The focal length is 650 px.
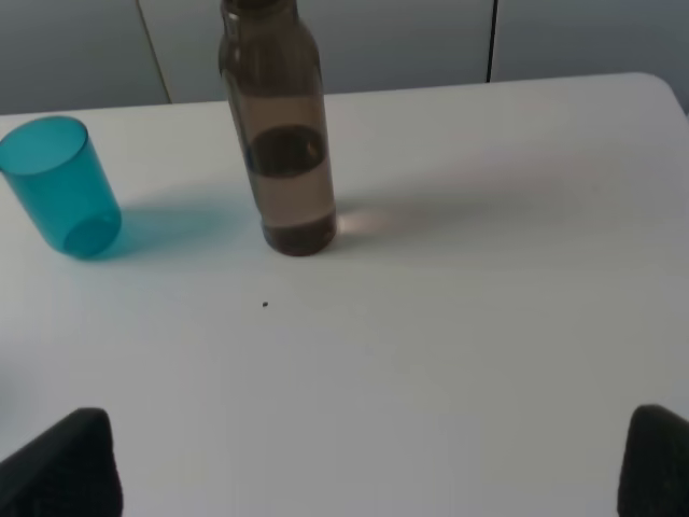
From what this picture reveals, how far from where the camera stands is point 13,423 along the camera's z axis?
0.391 m

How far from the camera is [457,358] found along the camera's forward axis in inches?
15.65

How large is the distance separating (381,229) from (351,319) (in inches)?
3.28

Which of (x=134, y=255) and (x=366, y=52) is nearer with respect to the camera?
(x=134, y=255)

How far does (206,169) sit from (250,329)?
6.70 inches

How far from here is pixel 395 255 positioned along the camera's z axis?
0.458m

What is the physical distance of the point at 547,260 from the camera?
44.5cm

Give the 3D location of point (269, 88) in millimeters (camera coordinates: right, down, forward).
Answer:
(-42, -92, 355)

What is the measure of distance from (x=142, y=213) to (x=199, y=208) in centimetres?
4.4

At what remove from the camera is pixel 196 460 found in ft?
1.200

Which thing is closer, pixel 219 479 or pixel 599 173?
pixel 219 479

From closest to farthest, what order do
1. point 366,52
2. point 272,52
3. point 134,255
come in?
point 272,52 < point 134,255 < point 366,52

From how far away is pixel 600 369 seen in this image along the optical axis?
0.385 metres

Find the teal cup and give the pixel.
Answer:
[59,186]

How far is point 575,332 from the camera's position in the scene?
15.93 inches

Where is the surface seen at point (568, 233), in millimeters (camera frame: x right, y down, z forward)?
(155, -18, 461)

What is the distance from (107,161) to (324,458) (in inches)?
12.72

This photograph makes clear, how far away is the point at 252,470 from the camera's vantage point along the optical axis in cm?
35.9
